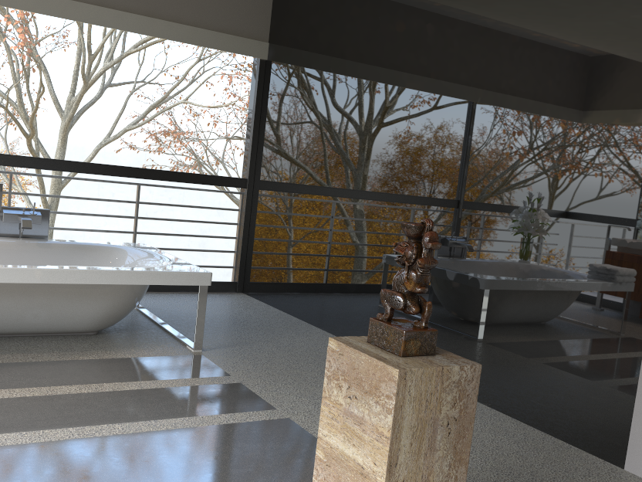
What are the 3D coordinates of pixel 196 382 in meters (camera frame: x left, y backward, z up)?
(0.67, -3.64, -0.76)

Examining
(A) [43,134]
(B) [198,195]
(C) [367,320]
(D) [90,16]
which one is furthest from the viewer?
(B) [198,195]

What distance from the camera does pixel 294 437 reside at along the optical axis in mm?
3036

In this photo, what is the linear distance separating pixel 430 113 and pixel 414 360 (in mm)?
2789

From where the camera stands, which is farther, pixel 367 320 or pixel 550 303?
pixel 367 320

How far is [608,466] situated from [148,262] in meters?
3.08

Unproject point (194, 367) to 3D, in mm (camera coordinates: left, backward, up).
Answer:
(728, -3914, -728)

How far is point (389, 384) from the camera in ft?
5.74

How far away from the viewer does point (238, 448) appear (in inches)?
112

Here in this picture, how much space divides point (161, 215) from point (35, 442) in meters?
5.25

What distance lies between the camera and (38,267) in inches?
146

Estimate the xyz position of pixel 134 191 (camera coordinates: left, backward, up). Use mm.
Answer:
(2058, -7484, 550)

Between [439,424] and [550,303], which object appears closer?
[439,424]

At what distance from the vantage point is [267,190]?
6.16 m

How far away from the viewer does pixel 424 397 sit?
70.1 inches

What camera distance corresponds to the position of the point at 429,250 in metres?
1.87

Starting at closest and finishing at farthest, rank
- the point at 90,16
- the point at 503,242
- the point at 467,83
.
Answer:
the point at 503,242
the point at 467,83
the point at 90,16

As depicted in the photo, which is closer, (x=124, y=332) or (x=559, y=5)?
(x=559, y=5)

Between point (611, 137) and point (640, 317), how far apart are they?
0.84 meters

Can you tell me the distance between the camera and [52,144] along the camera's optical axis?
698 centimetres

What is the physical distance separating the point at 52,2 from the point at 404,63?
2799 millimetres

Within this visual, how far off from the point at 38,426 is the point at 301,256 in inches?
120

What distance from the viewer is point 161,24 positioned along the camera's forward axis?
5.72 metres
